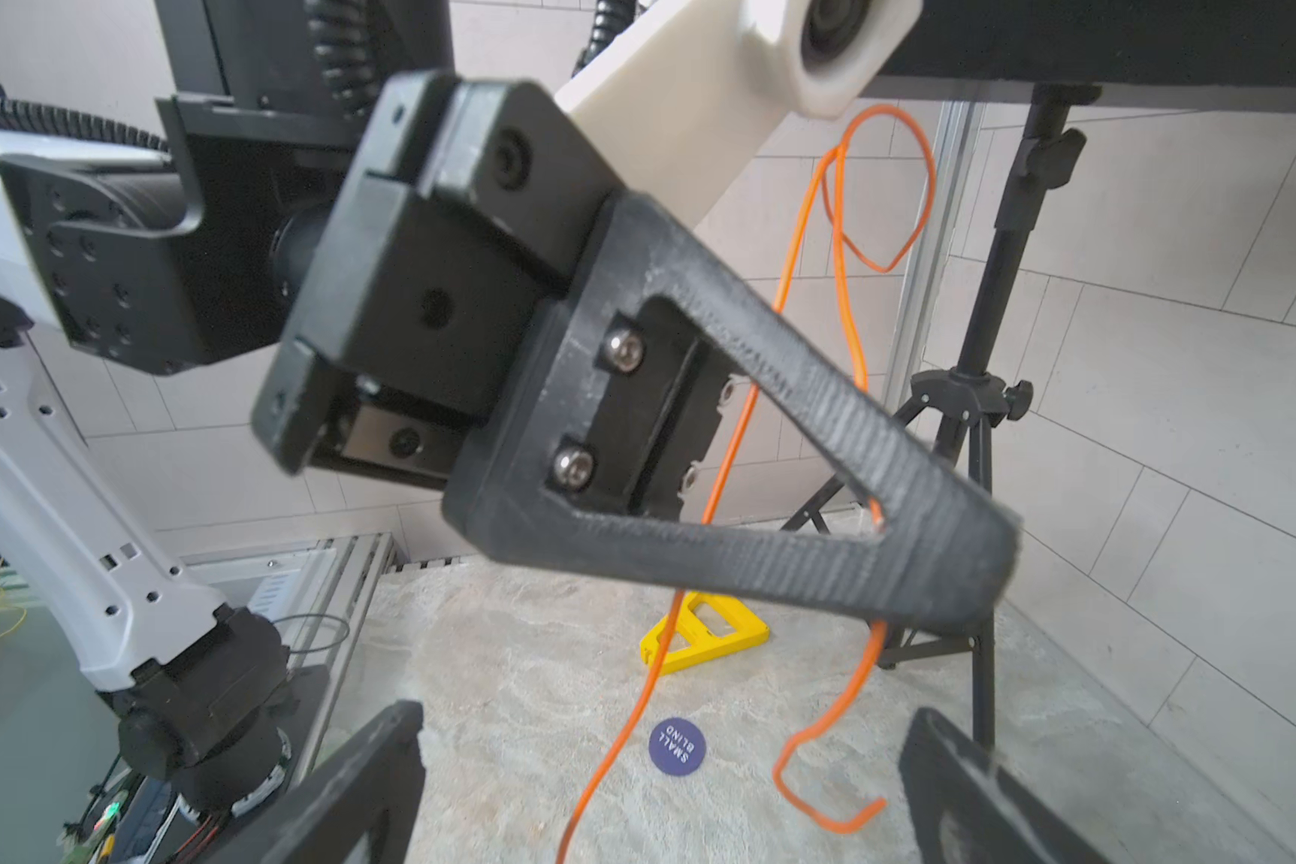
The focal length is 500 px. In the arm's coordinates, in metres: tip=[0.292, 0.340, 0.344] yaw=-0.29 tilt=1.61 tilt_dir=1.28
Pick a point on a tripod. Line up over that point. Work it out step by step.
Tripod: at (971, 400)
Spot straight below the gripper: below the picture
Gap right in the picture ≈ 0.225 m
Gap up in the picture ≈ 0.273 m
Picture right, in the arm's axes = (cos(yaw), sin(yaw)) = (cos(-0.29), sin(-0.29)) = (0.958, -0.286)
Picture up, in the arm's axes = (-sin(yaw), cos(yaw)) = (0.286, 0.958)
Move = gap right × picture right + gap up × picture up = 0.225 × (0.958, -0.286) + 0.273 × (0.286, 0.958) = (0.294, 0.197) m
New position = tip + move = (0.292, 0.340) + (0.294, 0.197) = (0.586, 0.537) m
Distance to move = √(0.294² + 0.197²) = 0.354 m
Already lined up (within 0.02 m)? 0.354 ≥ 0.02, so no
